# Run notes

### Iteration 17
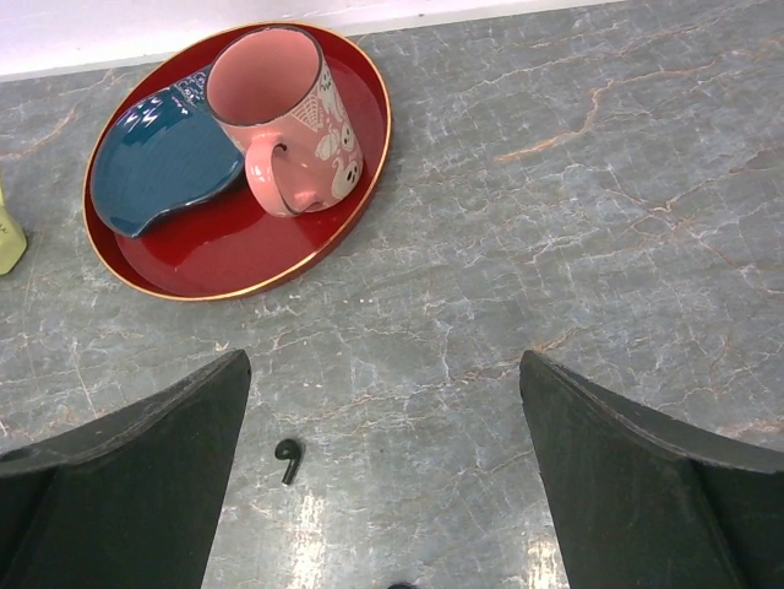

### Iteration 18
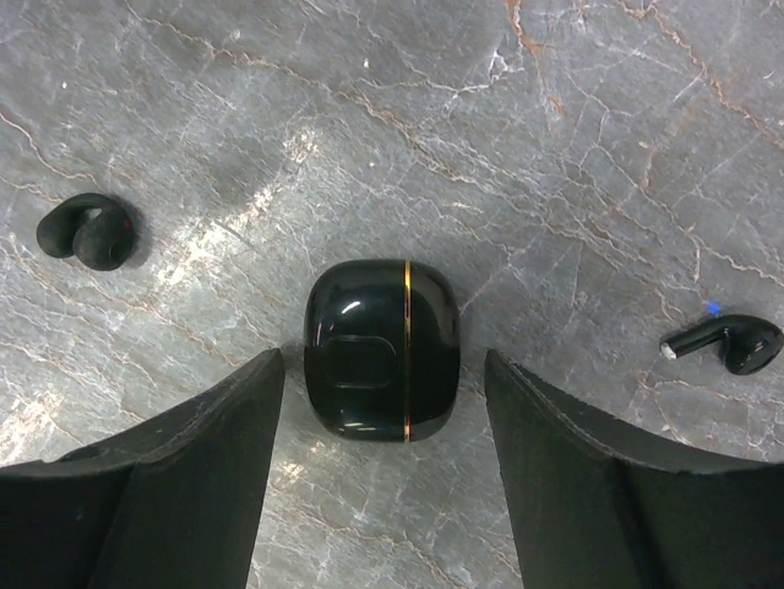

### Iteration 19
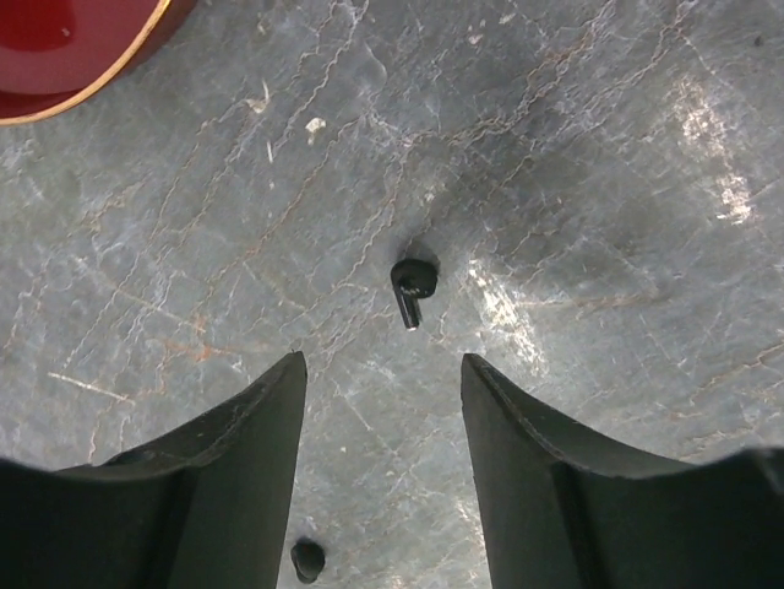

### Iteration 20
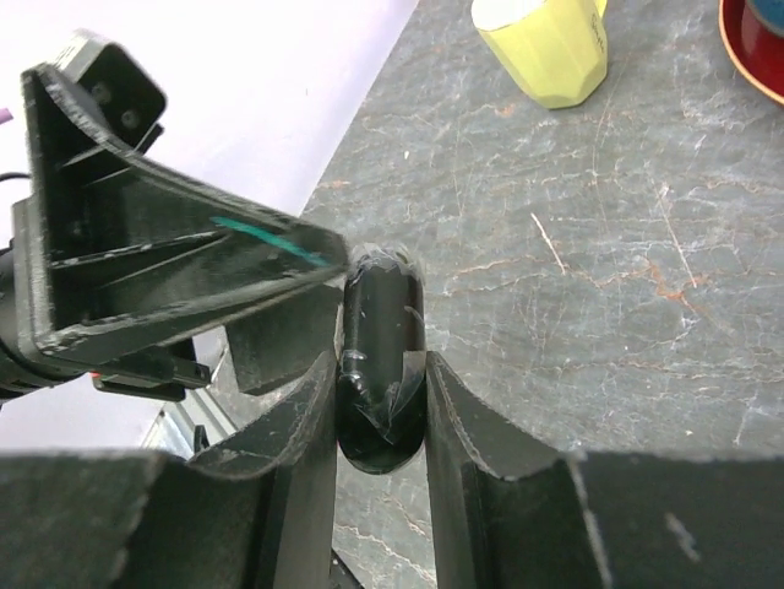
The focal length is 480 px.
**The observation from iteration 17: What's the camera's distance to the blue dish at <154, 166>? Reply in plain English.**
It's 0.450 m away.

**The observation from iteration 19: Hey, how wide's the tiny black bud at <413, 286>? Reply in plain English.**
Around 0.016 m, I'd say.

